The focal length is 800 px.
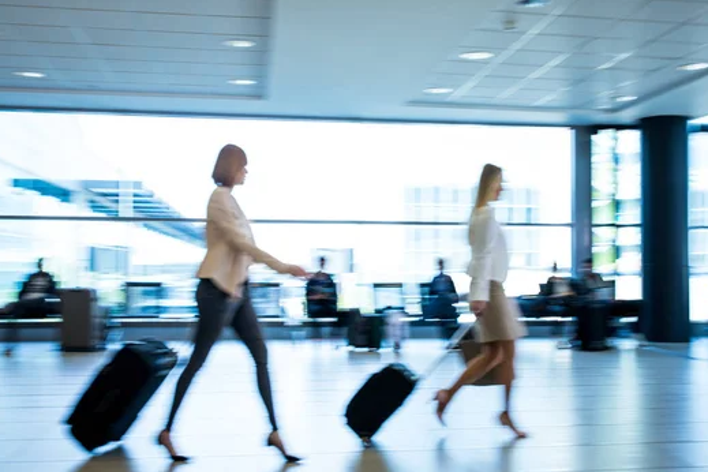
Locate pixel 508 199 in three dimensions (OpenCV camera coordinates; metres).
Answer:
(3.00, -0.70, 15.50)

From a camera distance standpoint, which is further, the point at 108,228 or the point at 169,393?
the point at 108,228

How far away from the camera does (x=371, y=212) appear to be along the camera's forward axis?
15036 mm

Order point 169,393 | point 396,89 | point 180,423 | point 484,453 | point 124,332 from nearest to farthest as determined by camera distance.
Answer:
1. point 484,453
2. point 180,423
3. point 169,393
4. point 396,89
5. point 124,332

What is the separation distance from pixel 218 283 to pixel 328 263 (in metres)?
10.2

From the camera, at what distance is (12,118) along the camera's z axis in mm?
14117

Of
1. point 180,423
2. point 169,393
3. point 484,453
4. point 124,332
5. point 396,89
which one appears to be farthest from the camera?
point 124,332

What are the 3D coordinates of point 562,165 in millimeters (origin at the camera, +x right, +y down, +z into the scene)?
(4026, -1355, 15362)

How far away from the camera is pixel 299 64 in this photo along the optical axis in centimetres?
1034

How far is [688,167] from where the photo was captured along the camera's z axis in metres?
13.5

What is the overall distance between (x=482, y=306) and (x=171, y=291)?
1020 centimetres

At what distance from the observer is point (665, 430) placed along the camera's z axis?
18.1 ft

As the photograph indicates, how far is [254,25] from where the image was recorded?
8906 millimetres

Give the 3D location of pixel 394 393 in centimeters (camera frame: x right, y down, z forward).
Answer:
(27, 102, 516)

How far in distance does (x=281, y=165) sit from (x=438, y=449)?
10.4 meters

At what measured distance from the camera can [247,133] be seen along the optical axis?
14.7m

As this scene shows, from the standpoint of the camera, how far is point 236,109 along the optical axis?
45.2 feet

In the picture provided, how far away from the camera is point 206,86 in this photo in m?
12.0

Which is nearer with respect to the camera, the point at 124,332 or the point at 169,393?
the point at 169,393

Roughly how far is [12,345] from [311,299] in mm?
4740

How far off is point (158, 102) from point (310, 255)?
151 inches

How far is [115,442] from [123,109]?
977 centimetres

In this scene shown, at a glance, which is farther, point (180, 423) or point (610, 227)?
point (610, 227)
